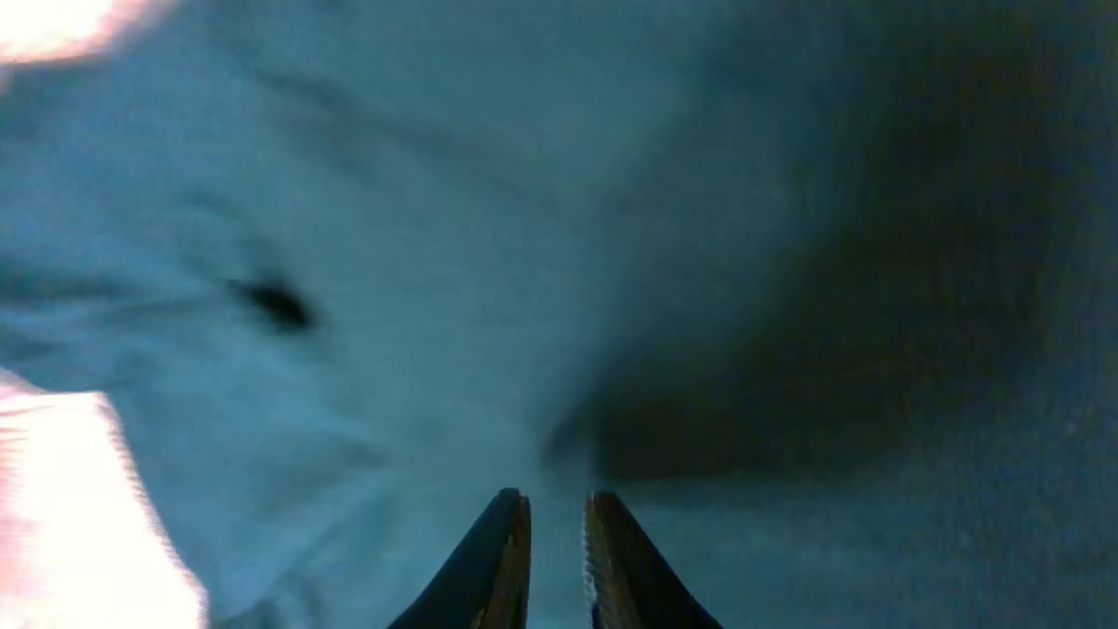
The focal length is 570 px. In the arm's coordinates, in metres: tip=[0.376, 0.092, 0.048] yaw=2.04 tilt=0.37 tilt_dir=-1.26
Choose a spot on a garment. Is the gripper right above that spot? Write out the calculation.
Garment: pixel (685, 243)
Going straight down, the gripper lands at: (605, 426)
Gap right in the picture ≈ 0.014 m
Gap up in the picture ≈ 0.041 m
Picture right, in the arm's axes = (cos(yaw), sin(yaw)) = (cos(2.04), sin(2.04)) = (-0.452, 0.892)
Picture up, in the arm's axes = (-sin(yaw), cos(yaw)) = (-0.892, -0.452)
Move = gap right × picture right + gap up × picture up = 0.014 × (-0.452, 0.892) + 0.041 × (-0.892, -0.452) = (-0.043, -0.006) m
New position = tip + move = (0.376, 0.092) + (-0.043, -0.006) = (0.333, 0.086) m
Distance to move = √((-0.043)² + (-0.006)²) = 0.043 m
Lined up (within 0.02 m)? 0.043 ≥ 0.02, so no
